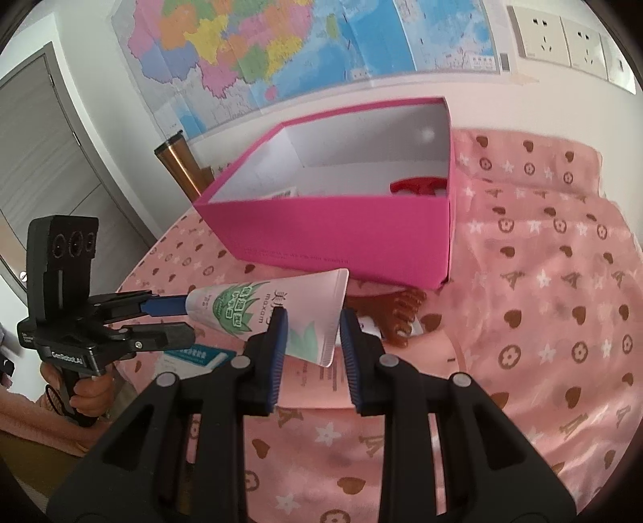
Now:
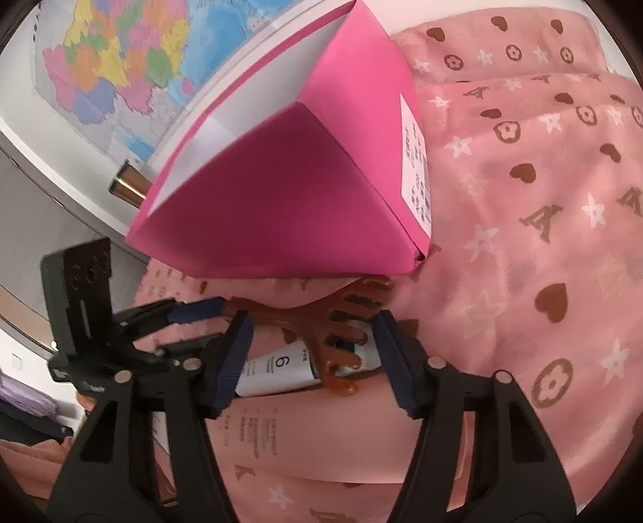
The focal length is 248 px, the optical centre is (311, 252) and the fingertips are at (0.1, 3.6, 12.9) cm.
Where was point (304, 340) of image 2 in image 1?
[372, 318]
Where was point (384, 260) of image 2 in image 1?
[422, 279]
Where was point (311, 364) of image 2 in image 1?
[378, 330]
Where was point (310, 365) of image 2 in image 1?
[378, 330]
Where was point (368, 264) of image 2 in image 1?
[408, 279]
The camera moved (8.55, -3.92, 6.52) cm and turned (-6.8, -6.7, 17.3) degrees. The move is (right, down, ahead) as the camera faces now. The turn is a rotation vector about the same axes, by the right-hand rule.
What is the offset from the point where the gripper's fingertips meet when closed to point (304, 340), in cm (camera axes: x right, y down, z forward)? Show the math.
Same point in image 1: (372, 318)
Lens distortion: too large to triangulate
Depth ≈ 11.9 cm
Right of the camera ≈ -0.4 cm
Down from the camera ≈ 4.5 cm
Offset = (right, down, depth) - fingertips = (-0.4, 4.5, 11.9) - (0.1, 3.6, 12.9) = (-0.5, 0.9, -1.0) cm
Between the fingers? yes
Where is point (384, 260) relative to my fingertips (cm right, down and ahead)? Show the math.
Same point in image 1: (422, 279)
Lens distortion: too large to triangulate
Depth ≈ 11.5 cm
Right of the camera = (x - centre x) · depth / focal length = (384 - 311) · 11.5 / 248 = 3.4 cm
Down from the camera = (y - centre y) · depth / focal length = (260 - 252) · 11.5 / 248 = 0.4 cm
Offset = (right, down, depth) - fingertips = (3.4, 0.4, 11.5) - (0.1, 3.6, 12.9) = (3.3, -3.2, -1.4) cm
Between the fingers? no
